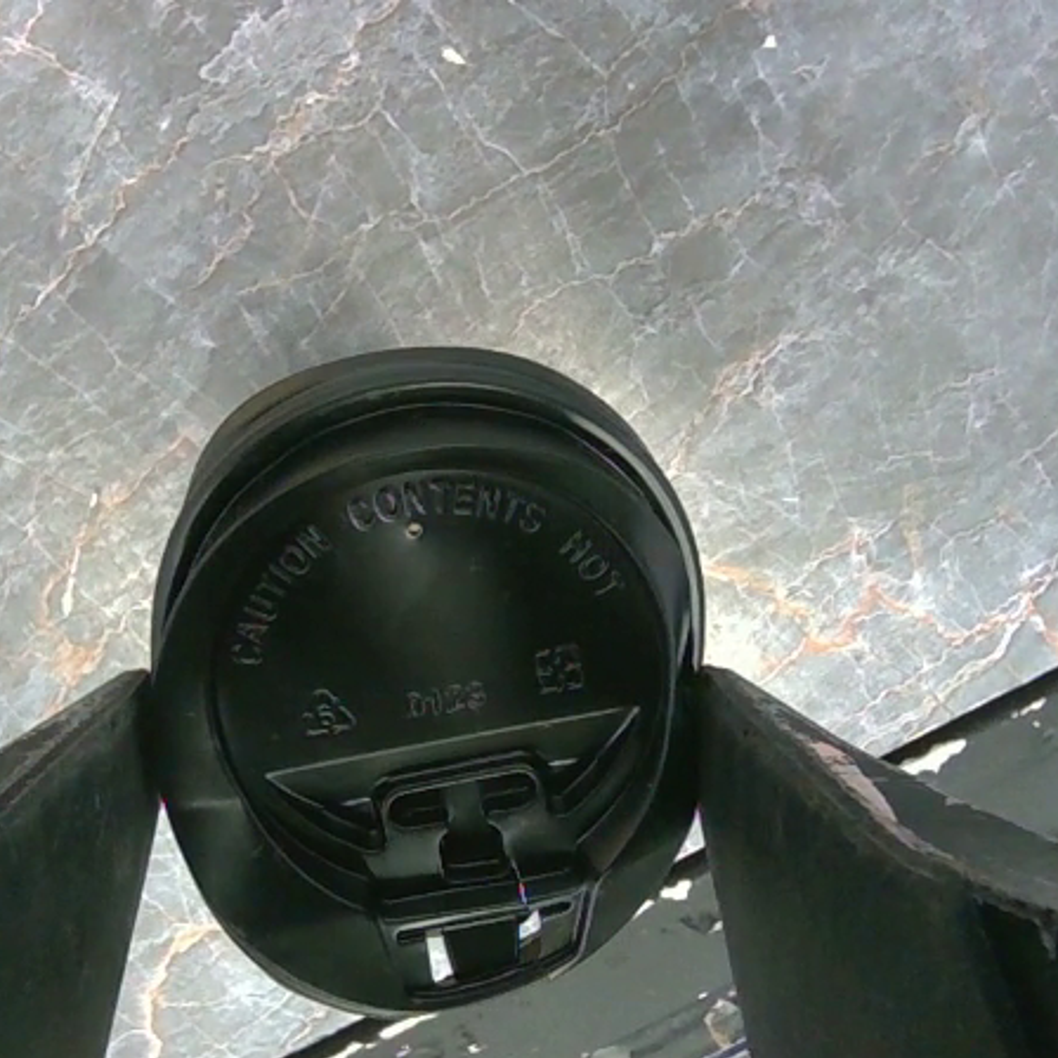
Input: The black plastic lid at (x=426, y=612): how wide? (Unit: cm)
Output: 6.9 centimeters
